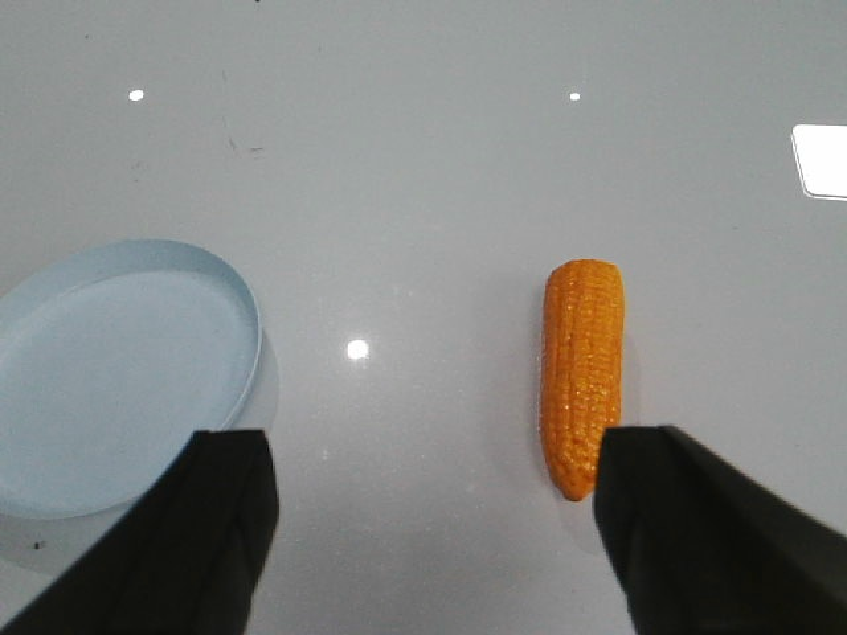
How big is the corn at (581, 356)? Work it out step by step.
Physical size ≈ 13.1 cm
Edges: (576, 499), (585, 260)
Apparent size = √((585 − 576)² + (499 − 260)²) = 239 px
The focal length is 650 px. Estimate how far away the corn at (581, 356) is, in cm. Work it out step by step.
Depth = focal length × physical size / apparent size = 650 × 13.1 / 239 = 35.6 cm
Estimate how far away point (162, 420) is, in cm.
37.3
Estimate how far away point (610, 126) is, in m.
0.490
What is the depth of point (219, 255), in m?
0.418
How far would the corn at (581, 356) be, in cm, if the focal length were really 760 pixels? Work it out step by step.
Depth = focal length × physical size / apparent size = 760 × 13.1 / 239 = 41.7 cm
